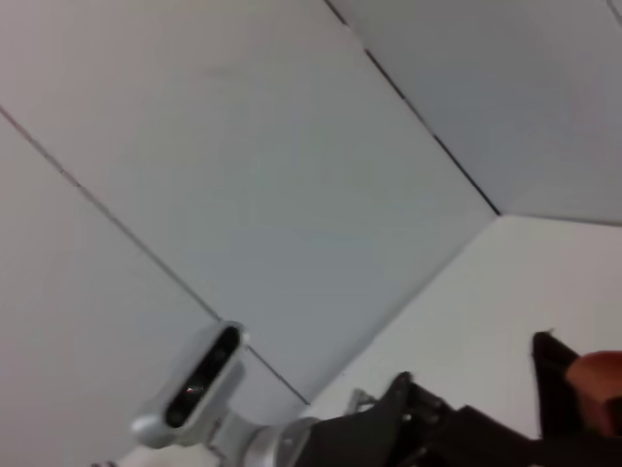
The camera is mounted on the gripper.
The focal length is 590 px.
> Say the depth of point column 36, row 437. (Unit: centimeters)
Point column 36, row 437 sits about 79.0 centimeters away.
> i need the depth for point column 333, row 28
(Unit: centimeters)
80.9 centimeters or so.
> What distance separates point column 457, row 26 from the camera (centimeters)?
Its depth is about 65.4 centimeters.
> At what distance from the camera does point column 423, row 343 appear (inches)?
Roughly 30.5 inches.
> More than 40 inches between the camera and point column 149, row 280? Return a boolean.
False
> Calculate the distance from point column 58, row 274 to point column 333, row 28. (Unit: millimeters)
That's roughly 490 millimeters.
